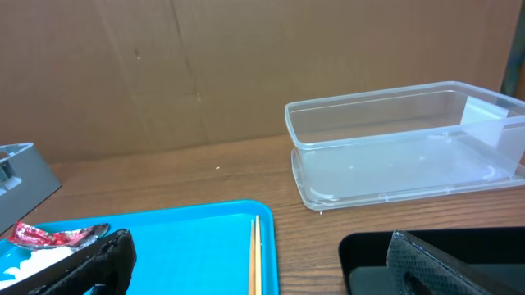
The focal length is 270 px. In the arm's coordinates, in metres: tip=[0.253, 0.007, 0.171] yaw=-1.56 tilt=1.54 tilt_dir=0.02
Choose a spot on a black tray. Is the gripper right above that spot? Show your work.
Black tray: at (489, 248)
Spot straight below the gripper: below the image
Offset right in the image ≈ 0.201 m
Offset up in the image ≈ 0.117 m
Image right, in the arm's axes = (cos(yaw), sin(yaw)) = (cos(-1.56), sin(-1.56)) = (0.011, -1.000)
Image up, in the arm's axes = (-sin(yaw), cos(yaw)) = (1.000, 0.011)
Move = offset right × image right + offset up × image up = 0.201 × (0.011, -1.000) + 0.117 × (1.000, 0.011) = (0.119, -0.200) m
Target = tip + move = (0.253, 0.007) + (0.119, -0.200) = (0.372, -0.193) m
Length of the move = √(0.119² + (-0.200)²) = 0.233 m
Lined up (within 0.02 m)? 0.233 ≥ 0.02, so no
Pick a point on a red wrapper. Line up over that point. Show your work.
Red wrapper: at (29, 238)
Spot straight below the gripper: below the image
Offset right in the image ≈ -0.350 m
Offset up in the image ≈ 0.201 m
Image right, in the arm's axes = (cos(yaw), sin(yaw)) = (cos(-1.56), sin(-1.56)) = (0.011, -1.000)
Image up, in the arm's axes = (-sin(yaw), cos(yaw)) = (1.000, 0.011)
Move = offset right × image right + offset up × image up = -0.350 × (0.011, -1.000) + 0.201 × (1.000, 0.011) = (0.197, 0.352) m
Target = tip + move = (0.253, 0.007) + (0.197, 0.352) = (0.450, 0.359) m
Length of the move = √(0.197² + 0.352²) = 0.403 m
Lined up already (within 0.02 m)? 0.403 ≥ 0.02, so no
